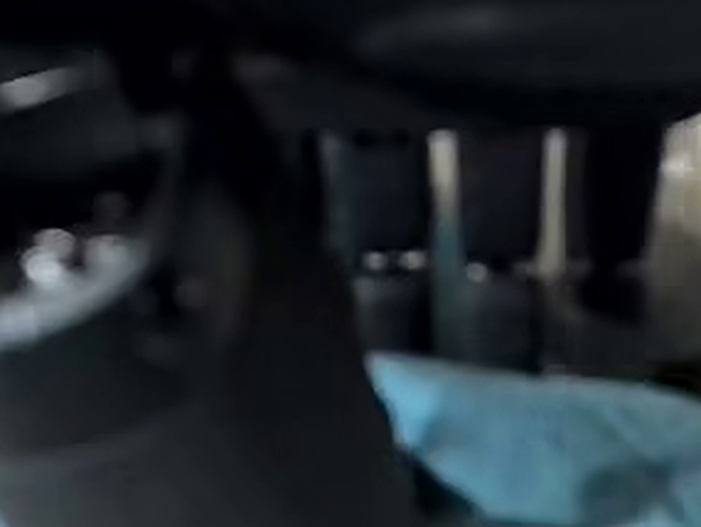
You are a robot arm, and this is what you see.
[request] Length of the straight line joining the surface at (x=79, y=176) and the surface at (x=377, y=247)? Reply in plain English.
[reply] I get 78 mm.
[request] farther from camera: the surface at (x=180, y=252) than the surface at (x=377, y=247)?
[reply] no
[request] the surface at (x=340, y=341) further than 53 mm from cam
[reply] yes
